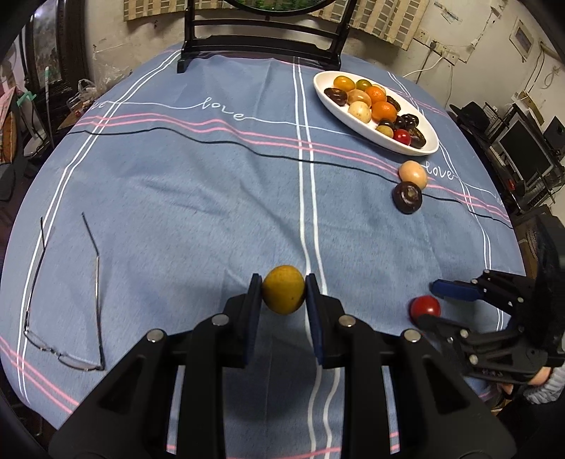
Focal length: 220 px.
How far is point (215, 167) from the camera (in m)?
0.21
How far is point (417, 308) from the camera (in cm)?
16.2
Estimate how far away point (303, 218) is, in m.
0.21
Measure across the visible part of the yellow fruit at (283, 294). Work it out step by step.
True size ≈ 2.7 cm
Edges: (283, 264), (283, 315)
Size in pixels = 315 - 264 = 51 px
